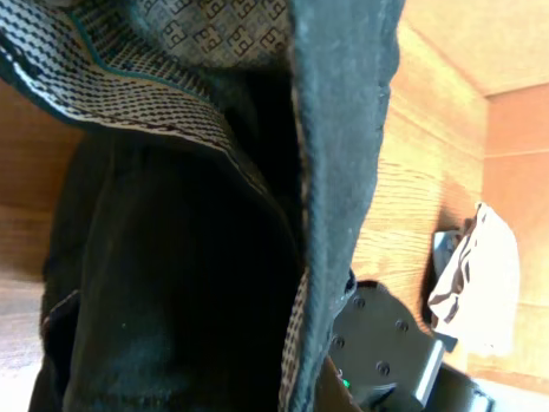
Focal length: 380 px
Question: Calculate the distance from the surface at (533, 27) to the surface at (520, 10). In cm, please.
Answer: 8.2 cm

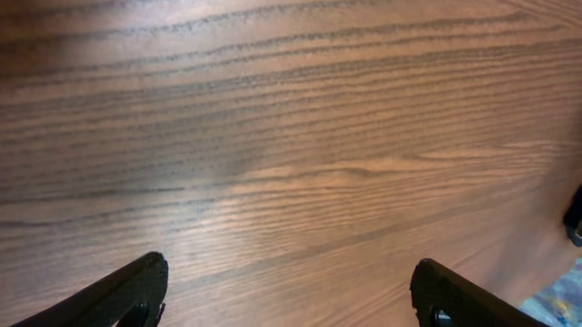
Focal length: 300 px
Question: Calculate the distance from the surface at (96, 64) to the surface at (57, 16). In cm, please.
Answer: 1.9 cm

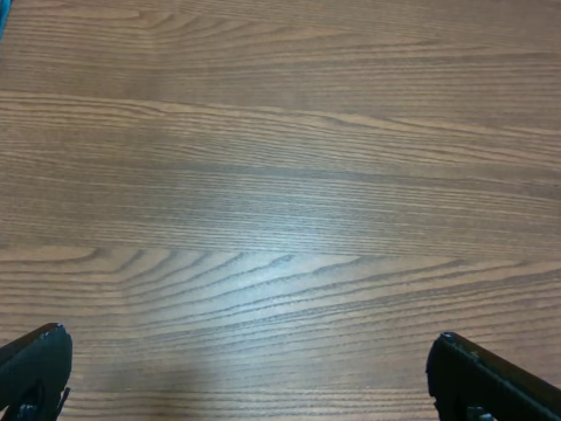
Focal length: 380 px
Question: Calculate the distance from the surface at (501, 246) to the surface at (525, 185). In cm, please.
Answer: 8.6 cm

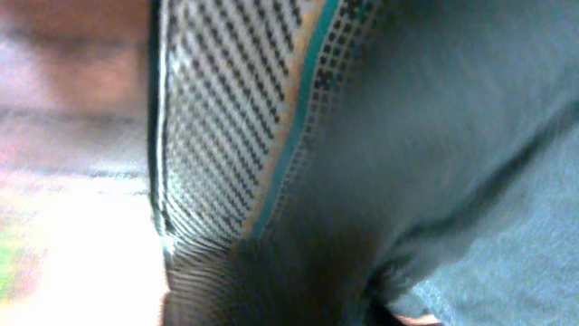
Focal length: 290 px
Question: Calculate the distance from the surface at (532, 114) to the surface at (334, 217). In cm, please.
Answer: 5.6 cm

